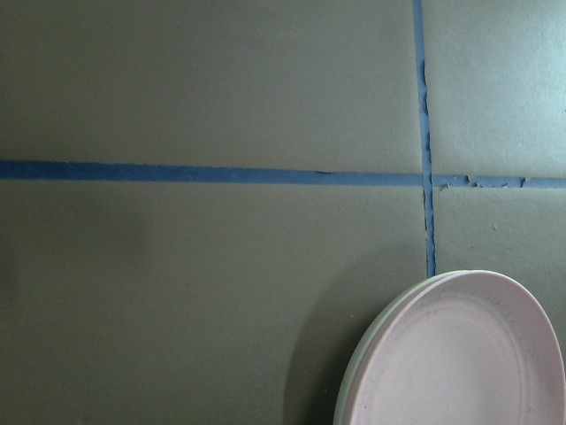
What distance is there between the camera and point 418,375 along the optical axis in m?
0.309

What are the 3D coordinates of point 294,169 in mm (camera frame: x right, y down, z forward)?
(7, -32, 288)

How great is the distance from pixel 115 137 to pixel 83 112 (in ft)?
0.070

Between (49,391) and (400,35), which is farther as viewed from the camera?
(400,35)

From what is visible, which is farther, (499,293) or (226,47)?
(499,293)

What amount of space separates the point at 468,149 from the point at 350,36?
0.146m

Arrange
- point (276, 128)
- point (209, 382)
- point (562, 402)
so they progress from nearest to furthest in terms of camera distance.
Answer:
point (209, 382), point (276, 128), point (562, 402)

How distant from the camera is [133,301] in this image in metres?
0.239

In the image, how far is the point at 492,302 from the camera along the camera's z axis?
33.4 centimetres

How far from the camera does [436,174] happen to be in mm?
346

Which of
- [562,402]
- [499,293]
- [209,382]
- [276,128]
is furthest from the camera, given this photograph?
[562,402]

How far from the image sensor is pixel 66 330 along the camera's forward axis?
224 mm

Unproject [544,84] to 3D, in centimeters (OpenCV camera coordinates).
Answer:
(26.5, -13.2, 41.6)

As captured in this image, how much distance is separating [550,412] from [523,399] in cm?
2.6

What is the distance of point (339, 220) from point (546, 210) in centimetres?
24.8

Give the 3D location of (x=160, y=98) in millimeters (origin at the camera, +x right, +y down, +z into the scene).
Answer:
(-75, -71, 250)

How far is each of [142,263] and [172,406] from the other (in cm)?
8.8

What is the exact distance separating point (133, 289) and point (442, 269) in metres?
0.245

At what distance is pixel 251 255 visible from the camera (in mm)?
272

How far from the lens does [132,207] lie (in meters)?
0.241

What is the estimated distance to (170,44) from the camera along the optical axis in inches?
10.00

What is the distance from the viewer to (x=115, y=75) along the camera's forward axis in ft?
0.786
